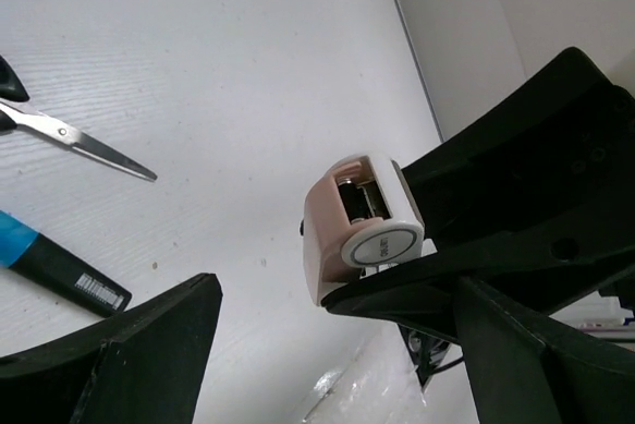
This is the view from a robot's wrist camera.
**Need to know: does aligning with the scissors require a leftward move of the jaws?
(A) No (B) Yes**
B

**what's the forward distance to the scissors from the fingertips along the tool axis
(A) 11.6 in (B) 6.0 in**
B

